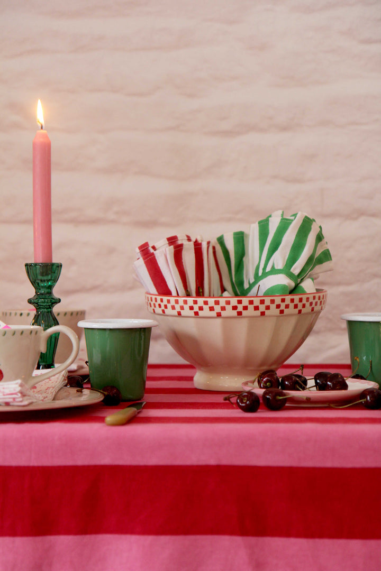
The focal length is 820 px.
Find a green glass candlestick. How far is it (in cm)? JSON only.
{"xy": [44, 305], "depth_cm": 103.8}
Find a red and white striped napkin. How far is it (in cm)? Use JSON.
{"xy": [179, 266], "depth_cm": 105.2}
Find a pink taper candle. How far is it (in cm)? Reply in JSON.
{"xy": [42, 193], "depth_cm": 103.3}
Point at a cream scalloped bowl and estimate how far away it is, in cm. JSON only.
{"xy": [235, 332], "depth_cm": 98.3}
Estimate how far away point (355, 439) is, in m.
0.804
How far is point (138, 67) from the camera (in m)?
1.326
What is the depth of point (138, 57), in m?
1.326
